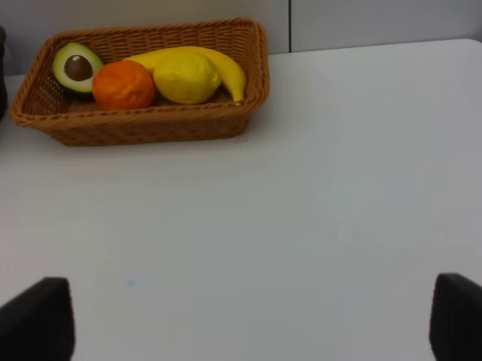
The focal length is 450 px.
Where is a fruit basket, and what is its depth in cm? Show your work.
Location: (144, 124)
Edge pixels: (16, 94), (269, 75)
Size in pixels = √((269 - 16)² + (94 - 75)²) = 254 px
Real size ≈ 29.7 cm
Distance from the camera = focal length · real size / size in pixels = 450 · 29.7 / 254 = 52.6 cm
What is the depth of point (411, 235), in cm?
43.9
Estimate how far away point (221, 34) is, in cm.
62.0
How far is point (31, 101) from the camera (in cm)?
54.3
